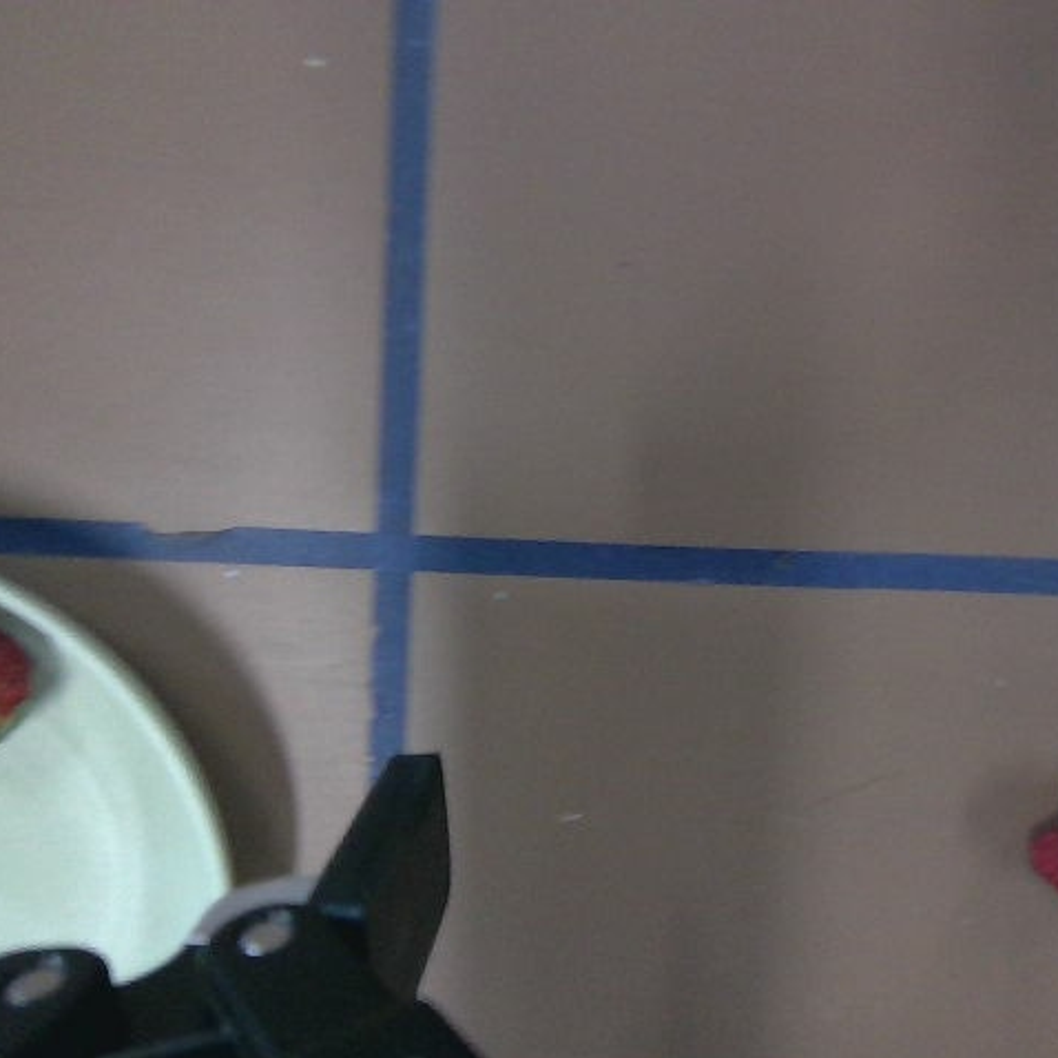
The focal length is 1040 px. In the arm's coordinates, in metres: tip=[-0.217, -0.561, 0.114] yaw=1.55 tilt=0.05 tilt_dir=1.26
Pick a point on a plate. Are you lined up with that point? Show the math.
Plate: pixel (89, 842)
Where the gripper would land: (712, 582)
Gap right in the image ≈ -0.165 m
Gap up in the image ≈ -0.064 m
Image right, in the arm's axes = (cos(yaw), sin(yaw)) = (cos(1.55), sin(1.55)) = (0.021, 1.000)
Image up, in the arm's axes = (-sin(yaw), cos(yaw)) = (-1.000, 0.021)
Move = gap right × image right + gap up × image up = -0.165 × (0.021, 1.000) + (-0.064) × (-1.000, 0.021) = (0.061, -0.166) m
New position = tip + move = (-0.217, -0.561) + (0.061, -0.166) = (-0.156, -0.727) m
Distance to move = √(0.061² + (-0.166)²) = 0.177 m
Lined up (within 0.02 m)? 0.177 ≥ 0.02, so no
